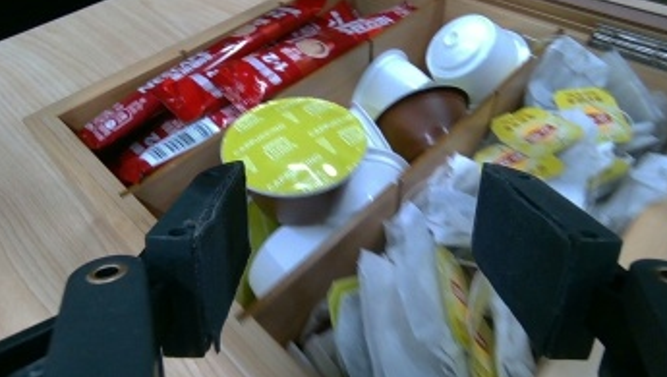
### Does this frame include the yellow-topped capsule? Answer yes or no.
Yes

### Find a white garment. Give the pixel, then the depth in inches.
Can't see any white garment

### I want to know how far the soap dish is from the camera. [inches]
No soap dish in view

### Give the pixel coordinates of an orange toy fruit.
No orange toy fruit in view

